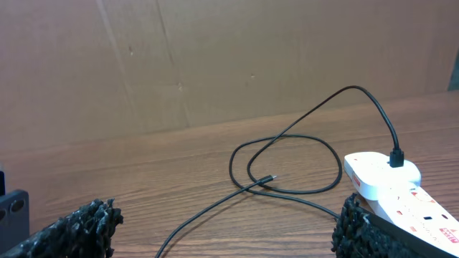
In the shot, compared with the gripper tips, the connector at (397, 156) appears higher.
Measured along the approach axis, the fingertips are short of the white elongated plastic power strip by 134 millimetres.
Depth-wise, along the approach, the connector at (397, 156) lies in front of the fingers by 162 millimetres.
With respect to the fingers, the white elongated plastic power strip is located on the right.
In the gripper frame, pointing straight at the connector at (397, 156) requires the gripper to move down.
